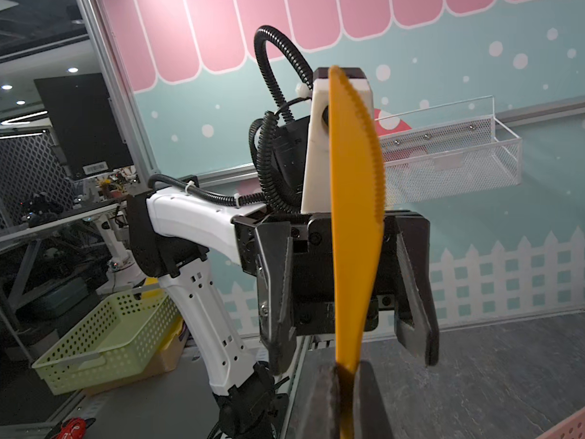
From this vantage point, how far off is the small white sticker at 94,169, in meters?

Close to 0.94 meters.

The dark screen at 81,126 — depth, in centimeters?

I'd say 90 centimeters.

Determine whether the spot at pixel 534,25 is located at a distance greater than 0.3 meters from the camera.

Yep.

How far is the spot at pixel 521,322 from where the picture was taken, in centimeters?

The spot at pixel 521,322 sits about 65 centimeters away.

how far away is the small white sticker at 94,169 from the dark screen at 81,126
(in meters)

Straight line: 0.11 meters.

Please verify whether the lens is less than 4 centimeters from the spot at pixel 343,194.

Nope.

